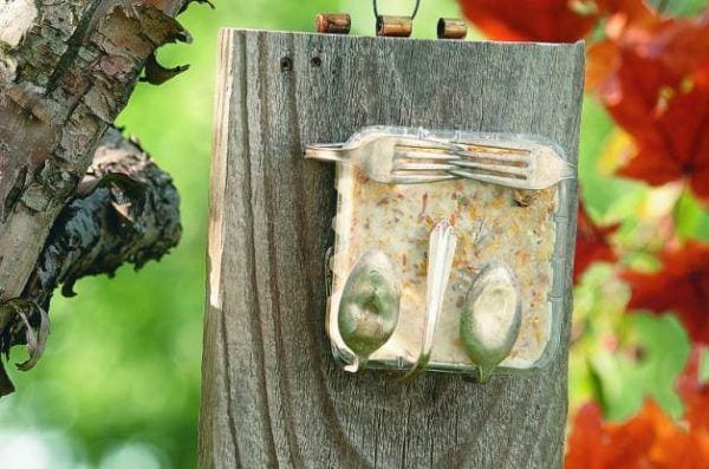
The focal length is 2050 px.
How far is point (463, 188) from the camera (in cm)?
116.9
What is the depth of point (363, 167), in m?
1.156
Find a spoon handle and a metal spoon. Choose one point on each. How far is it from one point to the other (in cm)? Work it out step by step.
Spoon handle: at (435, 287), depth ≈ 114.5 cm
Metal spoon: at (369, 306), depth ≈ 113.8 cm
Gap across the image ≈ 3.8 cm
Depth gap = 114.5 - 113.8 = 0.7 cm
Total distance = √(gap across the image² + depth gap²) = √(3.8² + 0.7²) = 3.9 cm
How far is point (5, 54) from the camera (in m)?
1.175
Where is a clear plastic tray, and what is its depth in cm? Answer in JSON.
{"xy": [477, 247], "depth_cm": 116.8}
